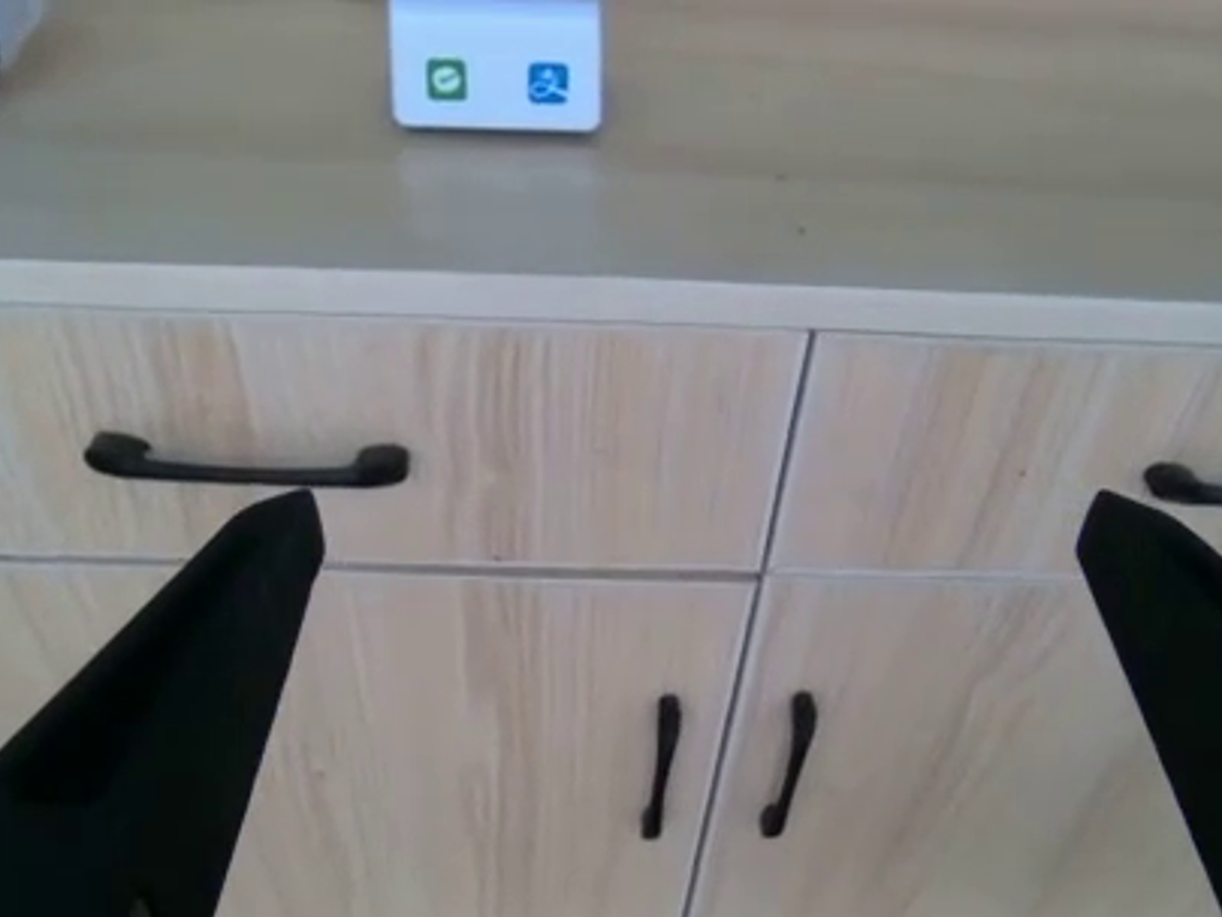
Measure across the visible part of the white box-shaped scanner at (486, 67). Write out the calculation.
Actual size ≈ 9.4 cm
Opposite edges: (390, 67), (601, 67)
Apparent size = 601 - 390 = 211 px
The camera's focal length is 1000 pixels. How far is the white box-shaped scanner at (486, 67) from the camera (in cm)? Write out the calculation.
Depth = focal length · actual size / apparent size = 1000 · 9.4 / 211 = 44.5 cm
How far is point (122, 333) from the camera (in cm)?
38.0
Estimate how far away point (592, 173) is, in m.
0.441
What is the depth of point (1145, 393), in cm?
41.5
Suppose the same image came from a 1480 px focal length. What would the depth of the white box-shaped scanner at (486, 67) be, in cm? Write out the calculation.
Depth = focal length · actual size / apparent size = 1480 · 9.4 / 211 = 65.9 cm
